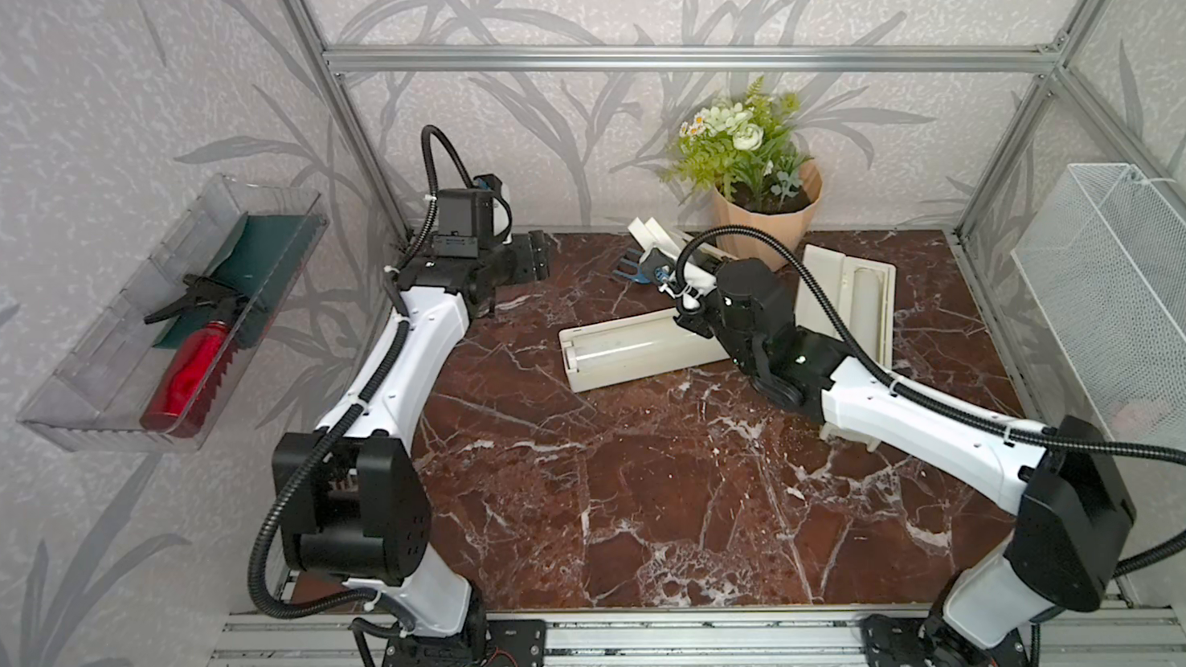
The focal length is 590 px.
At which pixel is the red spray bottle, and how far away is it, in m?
(181, 395), 0.575 m
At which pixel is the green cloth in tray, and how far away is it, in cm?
(263, 251), 77.8 cm
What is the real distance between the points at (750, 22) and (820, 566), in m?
0.818
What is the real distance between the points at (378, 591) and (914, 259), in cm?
106.3
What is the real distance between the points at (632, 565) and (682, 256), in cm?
46.8
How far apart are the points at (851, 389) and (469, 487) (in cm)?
61.1
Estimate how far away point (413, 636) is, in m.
0.637
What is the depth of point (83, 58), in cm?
58.5
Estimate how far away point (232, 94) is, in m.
0.792
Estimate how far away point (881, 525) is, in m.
0.859
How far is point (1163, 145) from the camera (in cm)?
79.9
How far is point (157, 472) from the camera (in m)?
0.680
